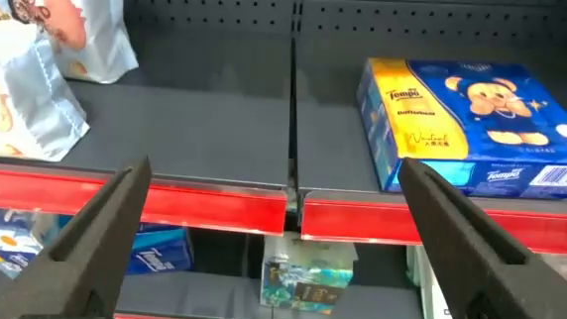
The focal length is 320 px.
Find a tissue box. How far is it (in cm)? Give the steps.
Pixel: (307, 266)
Edges: (263, 266), (351, 279)
Apparent size = √((351 − 263)² + (279 − 266)²) = 89 px
Physical size ≈ 13.1 cm
Distance from the camera = focal length × physical size ÷ apparent size = 320 × 13.1 ÷ 89 = 47.1 cm
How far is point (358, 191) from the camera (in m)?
0.278
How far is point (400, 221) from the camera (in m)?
0.280
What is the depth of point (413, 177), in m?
0.114
